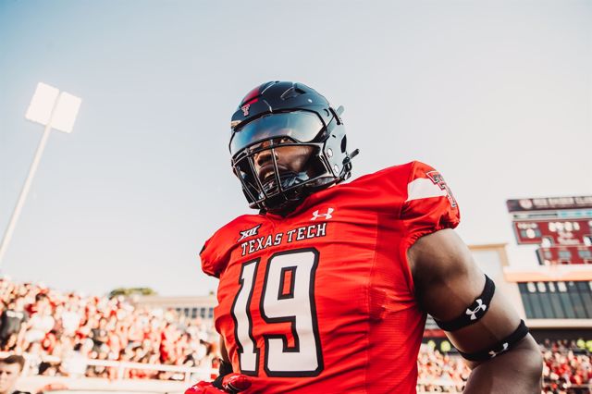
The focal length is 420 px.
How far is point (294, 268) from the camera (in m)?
0.79
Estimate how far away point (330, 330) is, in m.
0.70
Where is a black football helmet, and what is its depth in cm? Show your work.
Position in the image: (287, 129)
Opposite edges: (287, 208), (288, 82)
Size in pixels = sqrt((288 - 287)^2 + (208 - 82)^2) = 126 px
Real size: about 30.3 cm
Distance = focal length * real size / size in pixels = 420 * 30.3 / 126 = 101.0 cm
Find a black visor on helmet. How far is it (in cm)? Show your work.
Position in the image: (277, 129)
Opposite edges: (231, 138), (321, 121)
Size in pixels = sqrt((321 - 231)^2 + (138 - 121)^2) = 92 px
Real size: about 21.7 cm
Distance = focal length * real size / size in pixels = 420 * 21.7 / 92 = 99.1 cm
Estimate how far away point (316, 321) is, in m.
0.72
